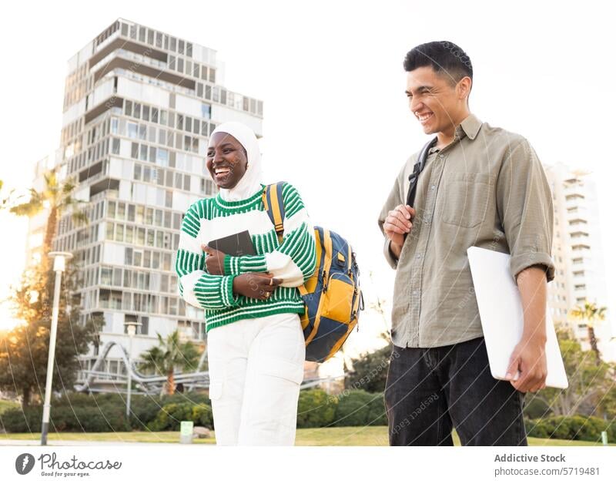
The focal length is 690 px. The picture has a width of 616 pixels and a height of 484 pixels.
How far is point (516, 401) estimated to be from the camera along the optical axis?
1.31m

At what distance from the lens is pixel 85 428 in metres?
4.09

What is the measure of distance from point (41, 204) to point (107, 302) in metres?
0.51

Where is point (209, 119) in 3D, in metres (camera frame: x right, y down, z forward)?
(-0.35, -0.44, 2.44)

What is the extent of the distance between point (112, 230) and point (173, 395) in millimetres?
1160

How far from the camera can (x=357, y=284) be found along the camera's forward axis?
5.64ft

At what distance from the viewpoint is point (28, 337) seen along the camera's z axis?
152 inches

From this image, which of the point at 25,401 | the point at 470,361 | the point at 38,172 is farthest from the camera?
the point at 25,401

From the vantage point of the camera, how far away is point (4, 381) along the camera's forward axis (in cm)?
397

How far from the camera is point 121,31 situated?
2.58 meters

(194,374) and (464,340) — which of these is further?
(194,374)

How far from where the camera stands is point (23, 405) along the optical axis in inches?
160

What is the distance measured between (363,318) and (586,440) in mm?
6319

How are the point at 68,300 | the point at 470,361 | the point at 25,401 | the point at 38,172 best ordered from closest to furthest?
1. the point at 470,361
2. the point at 38,172
3. the point at 68,300
4. the point at 25,401

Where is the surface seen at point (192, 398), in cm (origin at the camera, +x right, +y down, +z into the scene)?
(-59, 79, 347)

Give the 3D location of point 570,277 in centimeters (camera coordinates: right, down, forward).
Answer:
(139, 19, 363)

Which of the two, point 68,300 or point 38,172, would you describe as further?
point 68,300

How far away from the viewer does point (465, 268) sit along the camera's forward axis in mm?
1425

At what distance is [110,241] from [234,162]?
117 cm

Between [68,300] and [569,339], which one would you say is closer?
[68,300]

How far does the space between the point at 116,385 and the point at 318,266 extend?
2110mm

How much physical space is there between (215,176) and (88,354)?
10.9 feet

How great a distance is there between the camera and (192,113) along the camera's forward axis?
259 cm
